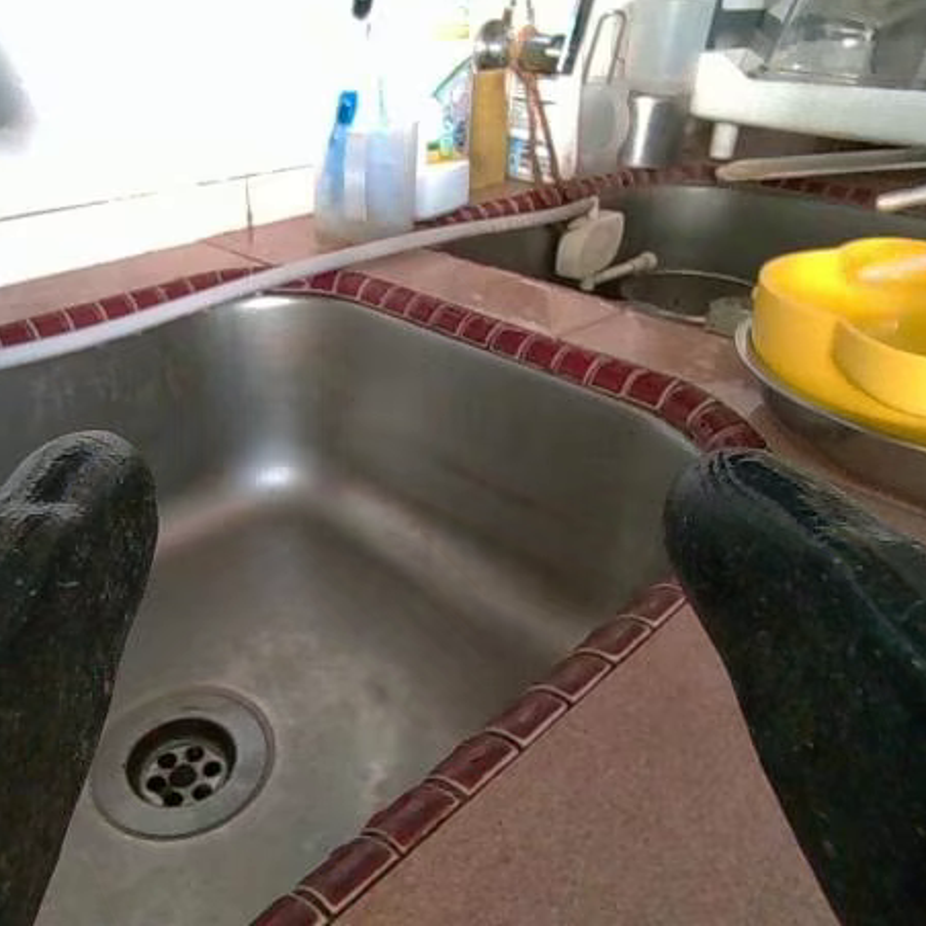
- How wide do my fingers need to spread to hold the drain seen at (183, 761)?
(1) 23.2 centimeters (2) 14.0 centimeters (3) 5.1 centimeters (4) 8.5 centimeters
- (4) 8.5 centimeters
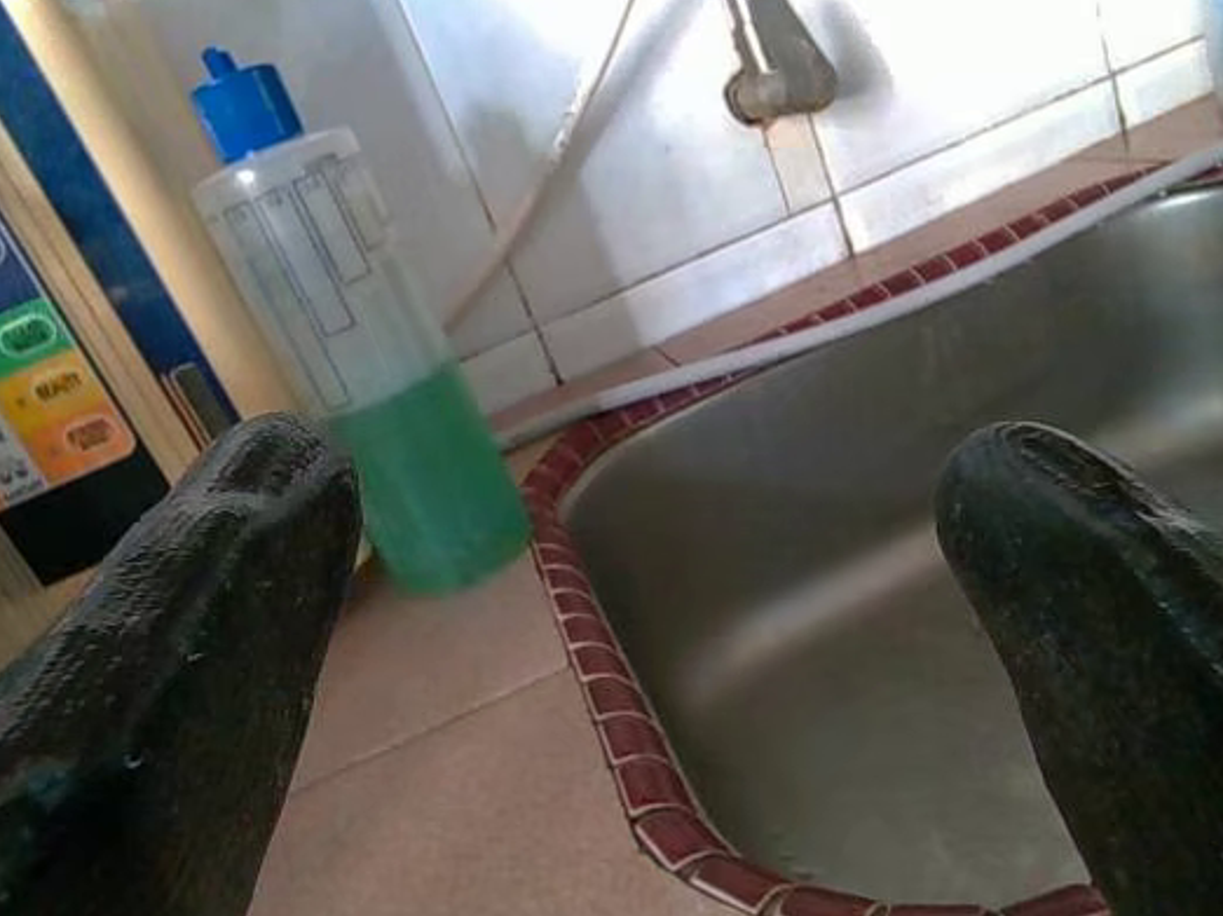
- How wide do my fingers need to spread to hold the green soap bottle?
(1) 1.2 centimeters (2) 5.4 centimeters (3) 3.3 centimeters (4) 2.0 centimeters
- (2) 5.4 centimeters
